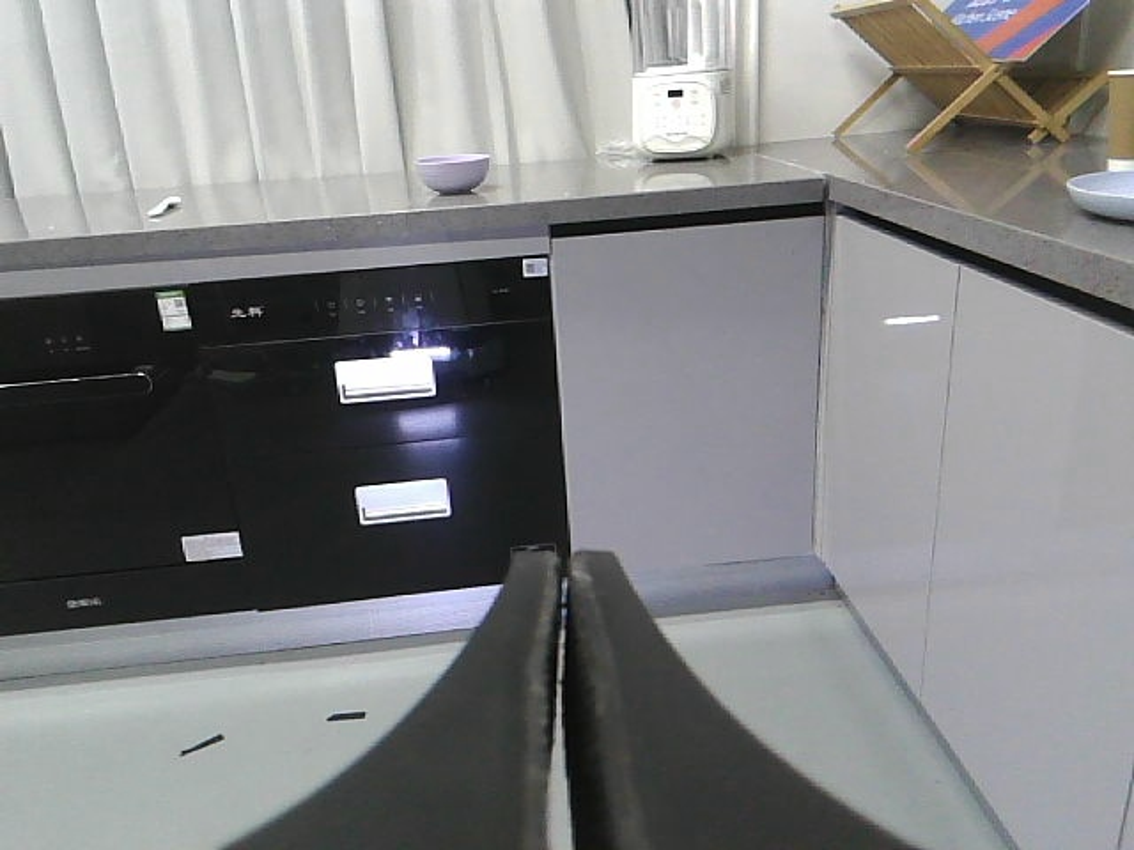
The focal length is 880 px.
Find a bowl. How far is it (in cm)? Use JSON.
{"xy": [456, 170], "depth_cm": 150.0}
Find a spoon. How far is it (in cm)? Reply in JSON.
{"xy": [163, 206], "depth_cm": 159.0}
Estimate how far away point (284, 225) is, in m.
1.388
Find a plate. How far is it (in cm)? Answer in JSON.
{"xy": [1102, 192], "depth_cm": 100.1}
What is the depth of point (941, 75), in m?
1.693
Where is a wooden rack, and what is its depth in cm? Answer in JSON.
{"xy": [948, 62], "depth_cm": 160.8}
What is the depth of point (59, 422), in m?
1.483
